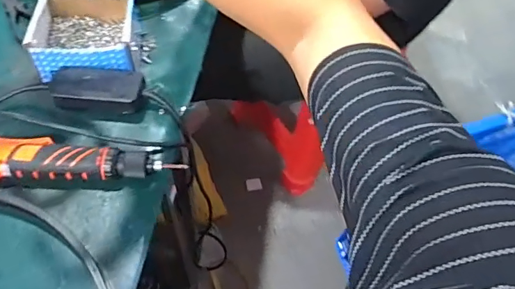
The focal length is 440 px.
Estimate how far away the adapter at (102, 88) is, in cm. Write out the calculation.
Endpoints: (48, 87), (142, 94)
Actual span: about 13.0 cm
Apparent span = sqrt((142 - 48)^2 + (94 - 87)^2) = 94 px
Distance from the camera = focal length * actual span / apparent span = 440 * 13.0 / 94 = 60.9 cm
